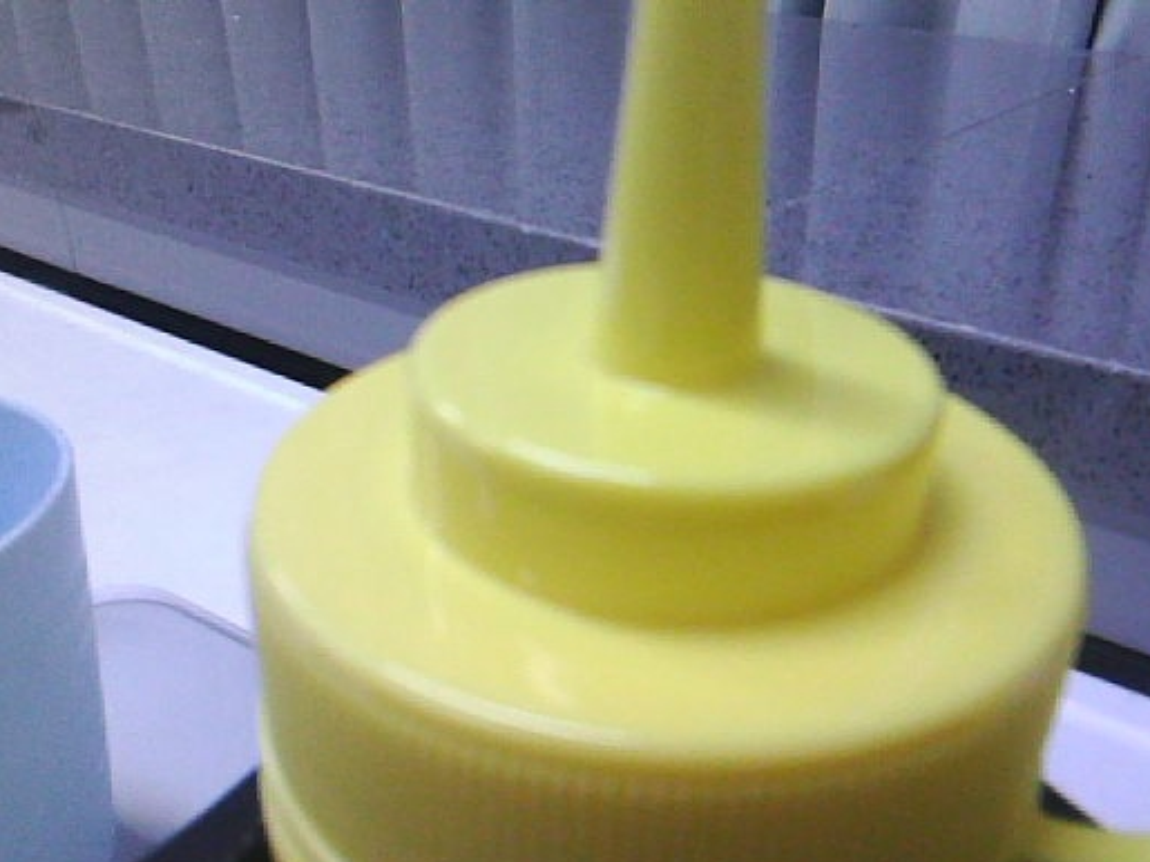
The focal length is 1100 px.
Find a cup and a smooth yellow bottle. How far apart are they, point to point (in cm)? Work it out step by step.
Cup: pixel (16, 749), depth ≈ 17.0 cm
Smooth yellow bottle: pixel (671, 615), depth ≈ 6.4 cm
Difference in the image plane ≈ 10.1 cm
Depth difference = 17.0 − 6.4 = 10.6 cm
Distance = √(difference in the image plane² + depth difference²) = √(10.1² + 10.6²) = 14.6 cm
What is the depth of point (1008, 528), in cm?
7.5
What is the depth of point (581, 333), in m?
0.076
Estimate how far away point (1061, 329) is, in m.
0.313
